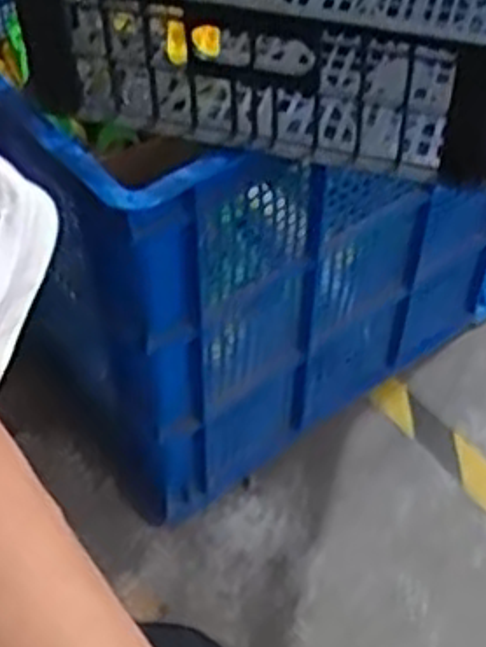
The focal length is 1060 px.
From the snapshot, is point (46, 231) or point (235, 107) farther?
point (235, 107)

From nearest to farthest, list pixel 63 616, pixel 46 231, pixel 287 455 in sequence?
pixel 63 616, pixel 46 231, pixel 287 455

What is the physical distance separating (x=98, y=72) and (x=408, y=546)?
63.9 cm

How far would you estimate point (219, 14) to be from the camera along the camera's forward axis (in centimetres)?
76.5

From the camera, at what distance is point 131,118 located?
0.836 meters

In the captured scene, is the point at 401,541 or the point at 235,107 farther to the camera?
the point at 401,541

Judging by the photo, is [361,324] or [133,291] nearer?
[133,291]

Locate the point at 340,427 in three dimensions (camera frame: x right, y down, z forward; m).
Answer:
(0.114, 0.122, 1.256)

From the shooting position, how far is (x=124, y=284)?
3.001 feet

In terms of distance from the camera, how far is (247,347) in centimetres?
110.2

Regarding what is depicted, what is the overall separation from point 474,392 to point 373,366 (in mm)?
145

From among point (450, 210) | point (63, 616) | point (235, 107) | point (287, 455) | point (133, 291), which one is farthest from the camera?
point (287, 455)

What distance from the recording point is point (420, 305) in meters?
1.218

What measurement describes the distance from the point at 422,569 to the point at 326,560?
106 mm

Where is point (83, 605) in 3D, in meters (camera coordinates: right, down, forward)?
(-0.053, 0.093, 0.352)

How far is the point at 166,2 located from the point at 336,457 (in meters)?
0.641

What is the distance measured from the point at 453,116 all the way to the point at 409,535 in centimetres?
56.6

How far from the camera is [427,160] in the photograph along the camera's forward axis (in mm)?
802

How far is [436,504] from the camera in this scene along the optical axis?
3.921ft

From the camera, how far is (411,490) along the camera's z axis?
1.203 m

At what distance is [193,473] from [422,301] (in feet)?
1.067

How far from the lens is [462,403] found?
1.288 m

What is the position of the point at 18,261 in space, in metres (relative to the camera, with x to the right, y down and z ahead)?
(-0.081, -0.022, 0.380)
